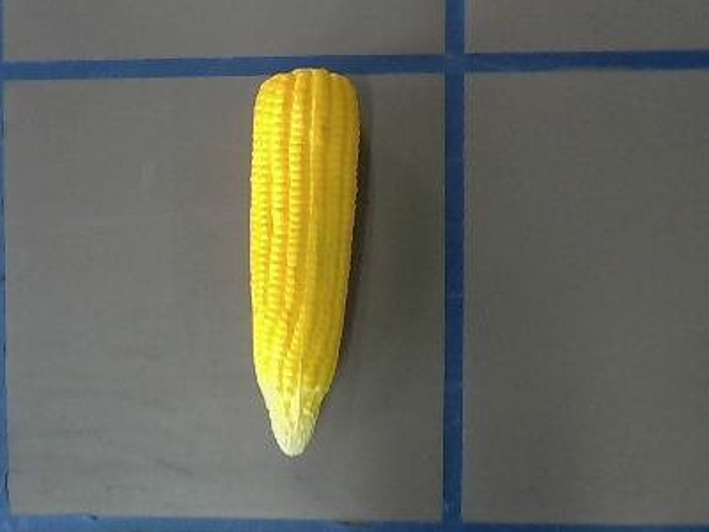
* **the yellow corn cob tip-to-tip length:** 18.6 cm
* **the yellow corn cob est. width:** 4.8 cm
